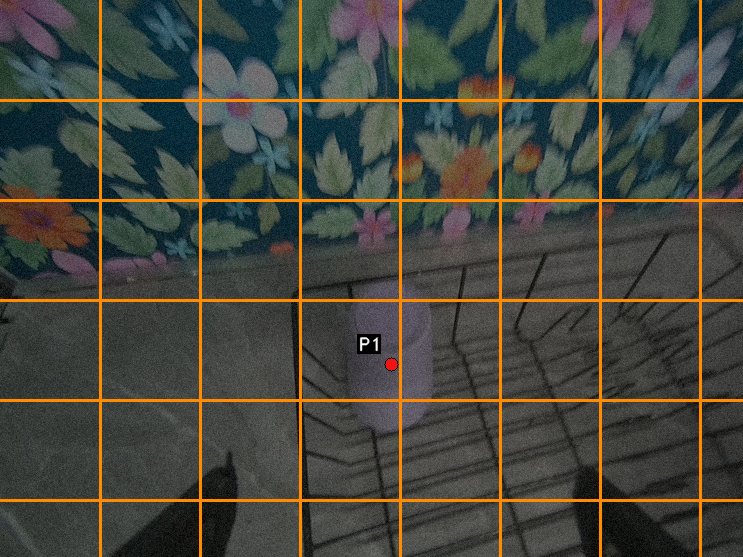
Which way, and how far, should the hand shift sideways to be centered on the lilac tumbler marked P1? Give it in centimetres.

For the lilac tumbler marked P1: 0.7 centimetres to the left.

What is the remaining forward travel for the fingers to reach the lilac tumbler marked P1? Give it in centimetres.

13.2 centimetres along the approach axis.

